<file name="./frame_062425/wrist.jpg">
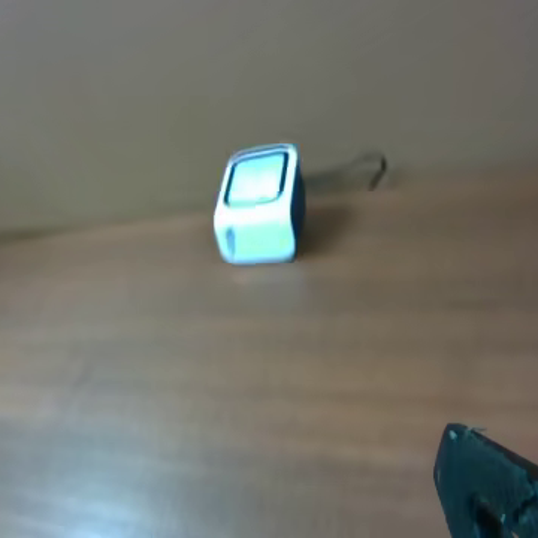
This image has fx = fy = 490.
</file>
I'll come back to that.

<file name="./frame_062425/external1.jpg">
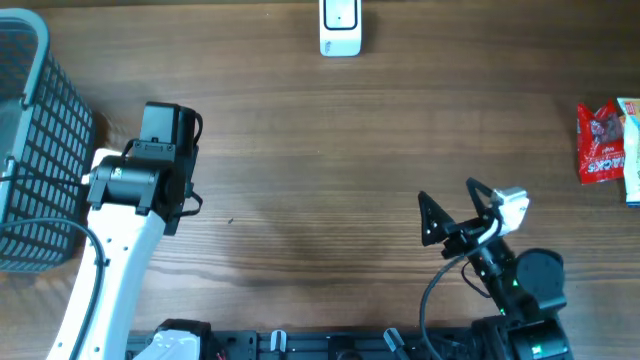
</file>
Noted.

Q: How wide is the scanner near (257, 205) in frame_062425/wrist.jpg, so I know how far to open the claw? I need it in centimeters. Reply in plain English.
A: 9.7 cm or so.
